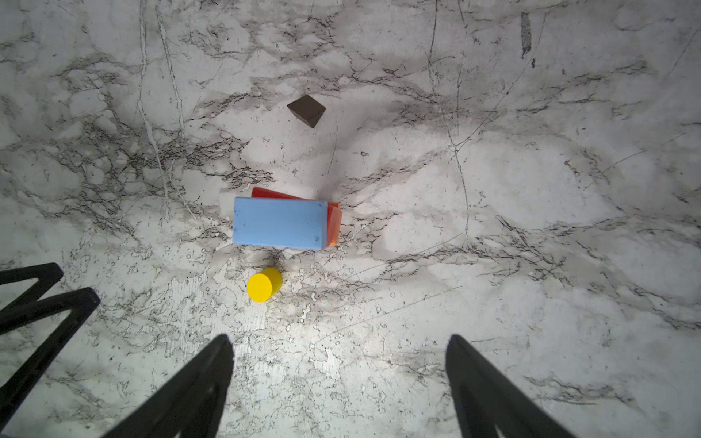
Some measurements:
> what move in the camera's directions, left/right, up/down and forward/back, gets the light blue block at column 271, row 222 to where the dark brown block at column 305, row 107 is?
Right 0.2 inches, up 4.6 inches and forward 4.8 inches.
> What depth direction, closer to the camera or farther from it, takes the light blue block at column 271, row 222 to the yellow cylinder?
Farther.
> Would a 0.5 inches gap between the fingers be too small for the yellow cylinder?
Yes.
> To bring the dark brown block at column 305, row 107 over to the yellow cylinder, does the robot need to move it down or up in the image?
Down.
